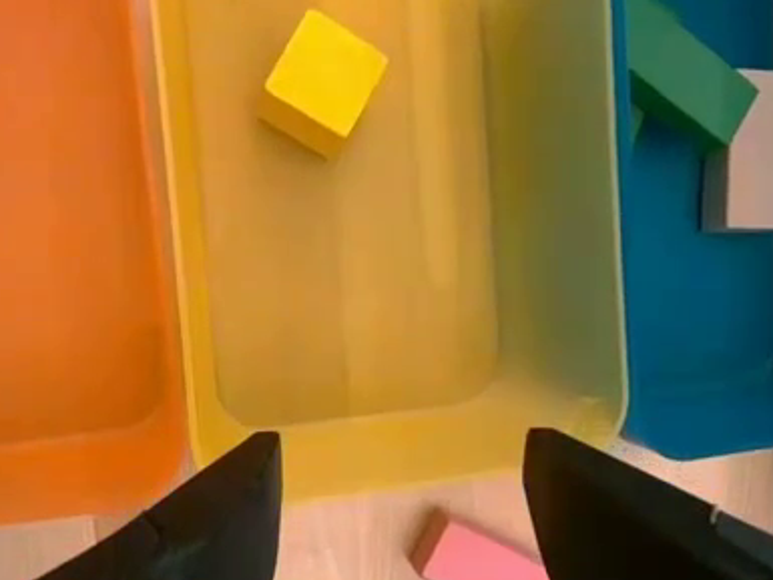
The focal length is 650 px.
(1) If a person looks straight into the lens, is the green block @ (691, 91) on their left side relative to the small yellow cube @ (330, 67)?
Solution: yes
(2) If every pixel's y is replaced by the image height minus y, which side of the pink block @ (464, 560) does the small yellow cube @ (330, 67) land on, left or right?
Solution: left
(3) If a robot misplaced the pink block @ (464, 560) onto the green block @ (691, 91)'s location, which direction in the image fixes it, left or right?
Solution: left
